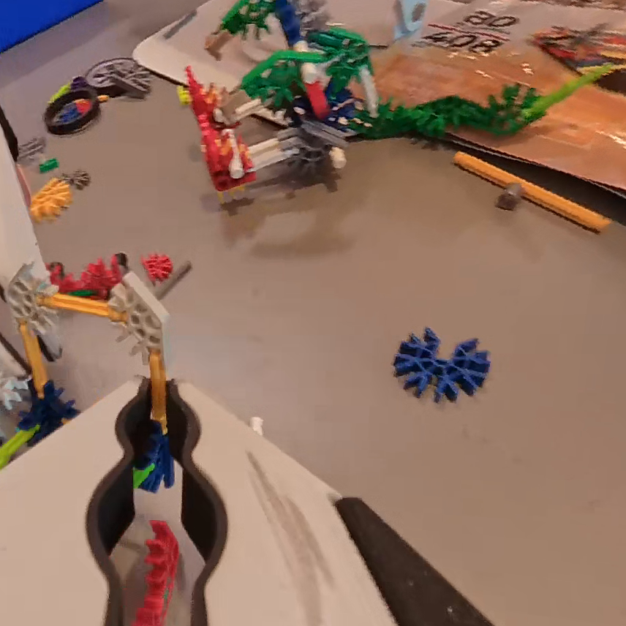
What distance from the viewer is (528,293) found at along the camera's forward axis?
310 mm

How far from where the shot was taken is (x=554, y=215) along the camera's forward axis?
1.138ft

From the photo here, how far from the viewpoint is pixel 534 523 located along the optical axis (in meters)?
0.23

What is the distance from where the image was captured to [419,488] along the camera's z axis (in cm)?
23.7

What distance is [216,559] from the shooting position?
0.08m

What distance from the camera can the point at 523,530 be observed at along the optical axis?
0.740 ft

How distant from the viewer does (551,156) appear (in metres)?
0.36

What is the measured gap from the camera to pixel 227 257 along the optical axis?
0.34 metres

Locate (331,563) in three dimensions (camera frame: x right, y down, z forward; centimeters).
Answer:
(0.3, 3.6, 8.1)

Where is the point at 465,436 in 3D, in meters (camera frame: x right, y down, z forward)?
(0.059, 0.053, 0.255)

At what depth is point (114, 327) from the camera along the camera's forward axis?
300 millimetres
